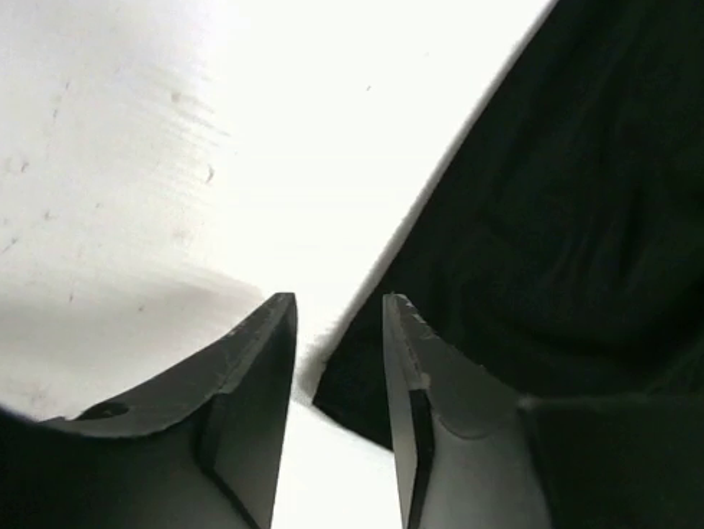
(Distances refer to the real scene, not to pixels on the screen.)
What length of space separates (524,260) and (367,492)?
11.2 cm

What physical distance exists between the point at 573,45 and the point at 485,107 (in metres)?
0.054

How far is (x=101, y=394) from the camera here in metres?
0.167

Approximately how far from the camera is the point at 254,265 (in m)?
0.184

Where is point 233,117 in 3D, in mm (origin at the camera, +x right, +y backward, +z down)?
(-37, -175, -46)

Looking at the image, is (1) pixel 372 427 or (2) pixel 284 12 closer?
(2) pixel 284 12

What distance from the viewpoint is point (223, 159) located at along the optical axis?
17.5 centimetres

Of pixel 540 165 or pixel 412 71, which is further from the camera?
pixel 540 165

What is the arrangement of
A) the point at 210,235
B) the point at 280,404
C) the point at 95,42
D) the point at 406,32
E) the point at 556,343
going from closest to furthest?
the point at 280,404
the point at 95,42
the point at 210,235
the point at 406,32
the point at 556,343

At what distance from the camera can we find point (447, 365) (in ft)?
0.305

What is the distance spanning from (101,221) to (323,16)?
9.7 cm

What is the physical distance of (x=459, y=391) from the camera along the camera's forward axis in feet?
0.266

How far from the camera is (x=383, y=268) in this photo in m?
0.207

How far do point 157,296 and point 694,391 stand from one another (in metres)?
0.286

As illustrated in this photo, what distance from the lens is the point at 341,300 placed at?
0.658 ft

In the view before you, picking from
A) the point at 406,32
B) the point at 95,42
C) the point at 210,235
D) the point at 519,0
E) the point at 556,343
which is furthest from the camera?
the point at 556,343

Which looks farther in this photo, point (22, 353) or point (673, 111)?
point (673, 111)

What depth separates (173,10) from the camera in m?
0.163

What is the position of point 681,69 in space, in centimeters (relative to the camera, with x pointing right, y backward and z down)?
(16.1, -26.7, -9.5)

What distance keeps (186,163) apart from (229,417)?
0.112m

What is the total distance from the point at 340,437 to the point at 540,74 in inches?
6.47

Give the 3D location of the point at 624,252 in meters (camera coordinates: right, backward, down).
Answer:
(0.128, -0.261, -0.005)

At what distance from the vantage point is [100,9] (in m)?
0.154
